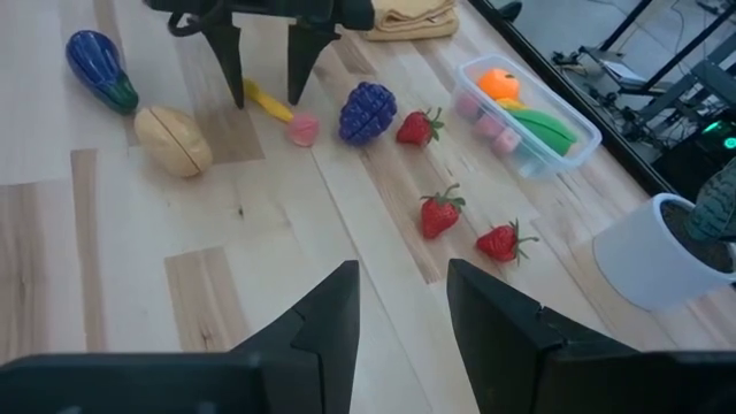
(1) For the tub @ <529, 116> and the spot at <707, 150>, which is farther from the camera?
(A) the tub @ <529, 116>
(B) the spot at <707, 150>
Solution: (B)
(2) I want to know how far the spot at <75, 40> is from the camera.
(A) 201 centimetres
(B) 55 centimetres
(C) 105 centimetres
(D) 29 centimetres
Solution: (D)
(3) Is the spot at <367, 275> further back in the scene than the spot at <467, 37>?
(A) No
(B) Yes
Solution: (A)
(4) Compare the spot at <449, 360> with the spot at <524, 239>: which one is closer to the camera?
(A) the spot at <524, 239>
(B) the spot at <449, 360>
Solution: (B)
(5) From the camera, how far is the spot at <92, 178>?
(A) 13 centimetres
(B) 18 centimetres
(C) 9 centimetres
(D) 26 centimetres
Solution: (D)
